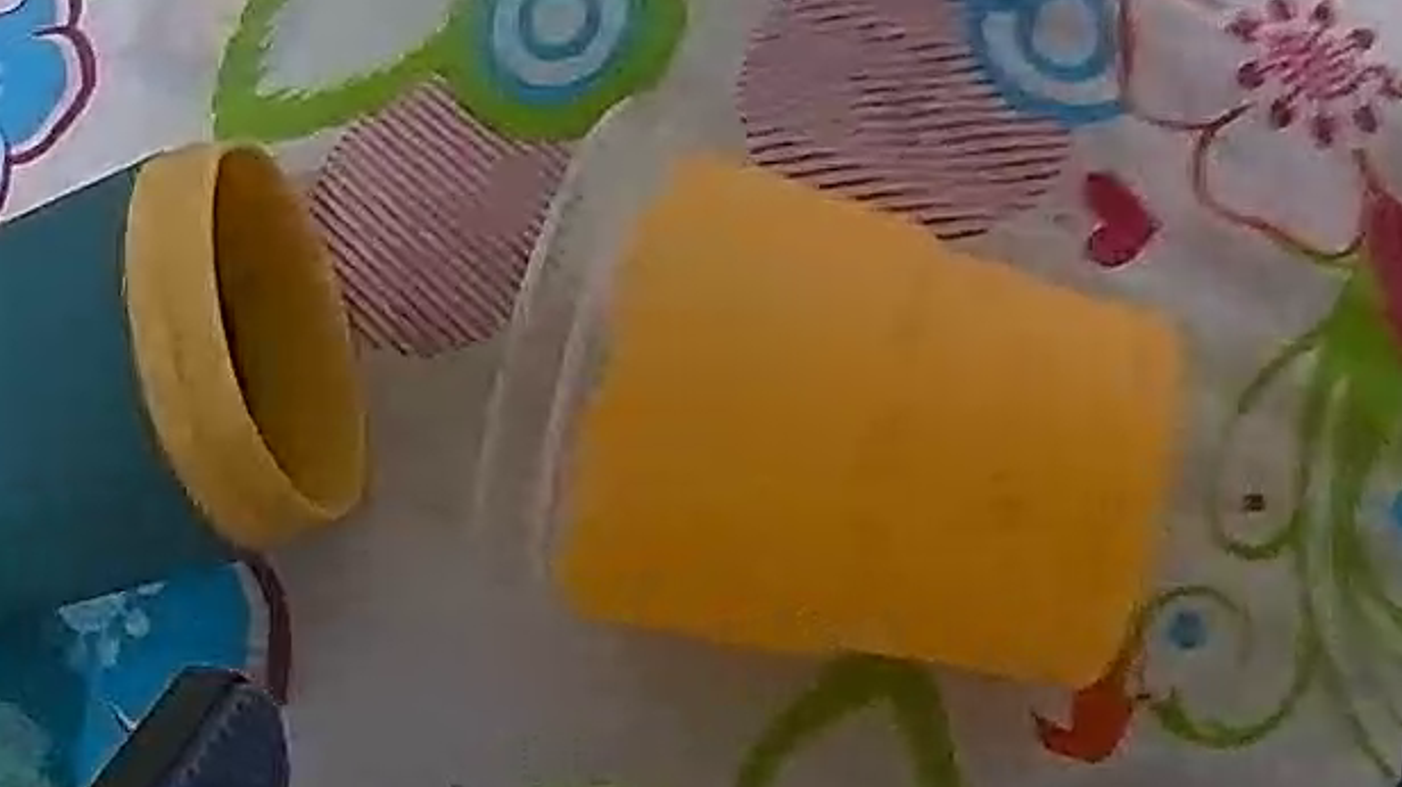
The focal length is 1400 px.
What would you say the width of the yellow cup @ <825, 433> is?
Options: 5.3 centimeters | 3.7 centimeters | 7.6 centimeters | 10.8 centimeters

7.6 centimeters

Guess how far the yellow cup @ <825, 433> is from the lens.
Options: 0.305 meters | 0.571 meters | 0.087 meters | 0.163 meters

0.163 meters

